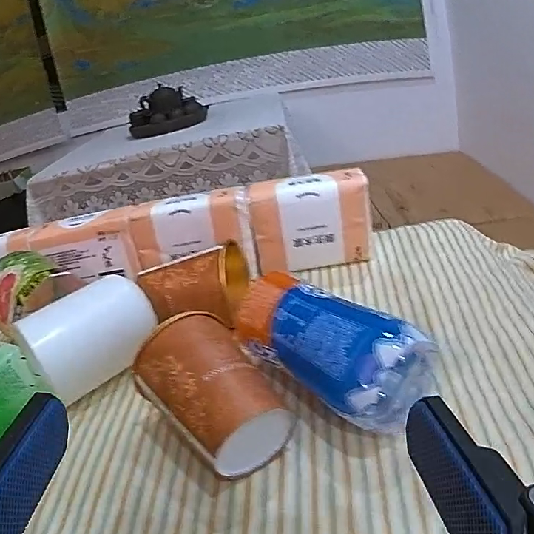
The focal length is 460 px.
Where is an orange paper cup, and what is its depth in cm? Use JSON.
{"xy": [194, 371], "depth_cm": 24.7}
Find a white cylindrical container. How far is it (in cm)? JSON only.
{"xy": [78, 341], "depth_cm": 30.8}
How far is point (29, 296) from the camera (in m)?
0.343
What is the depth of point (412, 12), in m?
1.459
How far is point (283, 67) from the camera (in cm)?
161.8
